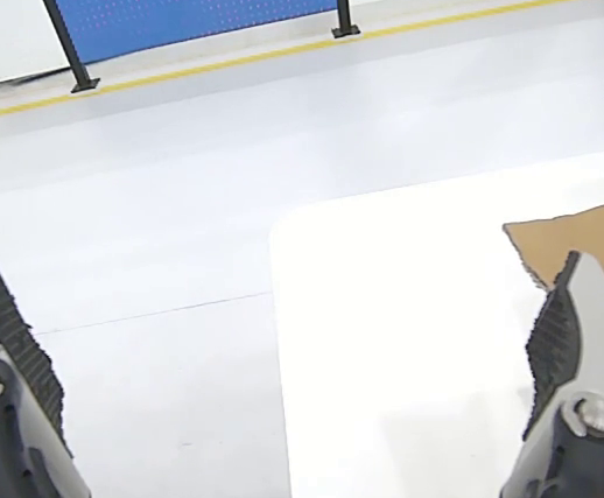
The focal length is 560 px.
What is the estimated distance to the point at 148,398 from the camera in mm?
1262

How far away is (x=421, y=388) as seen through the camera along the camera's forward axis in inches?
15.08

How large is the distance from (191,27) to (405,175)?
5.247ft

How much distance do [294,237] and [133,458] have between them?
839mm

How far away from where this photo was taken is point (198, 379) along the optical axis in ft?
4.215

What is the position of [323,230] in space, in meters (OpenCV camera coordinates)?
(0.020, -0.018, 0.528)

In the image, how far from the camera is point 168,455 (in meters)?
1.144

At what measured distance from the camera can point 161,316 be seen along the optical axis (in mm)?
1451

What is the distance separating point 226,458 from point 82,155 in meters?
1.550

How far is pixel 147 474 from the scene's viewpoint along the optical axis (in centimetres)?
111.8

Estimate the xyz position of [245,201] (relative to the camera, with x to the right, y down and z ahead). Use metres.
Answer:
(-0.183, -0.155, 1.810)

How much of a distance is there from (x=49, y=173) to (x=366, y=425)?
209.3cm

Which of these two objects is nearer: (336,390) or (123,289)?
(336,390)

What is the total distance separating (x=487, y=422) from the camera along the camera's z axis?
0.357m

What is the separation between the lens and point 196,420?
1199mm

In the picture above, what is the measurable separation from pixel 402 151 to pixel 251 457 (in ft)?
3.869

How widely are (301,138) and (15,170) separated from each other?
3.872ft

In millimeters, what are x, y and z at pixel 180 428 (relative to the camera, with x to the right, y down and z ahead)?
(-259, 383, 1191)

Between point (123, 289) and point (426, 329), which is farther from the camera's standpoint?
point (123, 289)

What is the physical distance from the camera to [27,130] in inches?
98.79
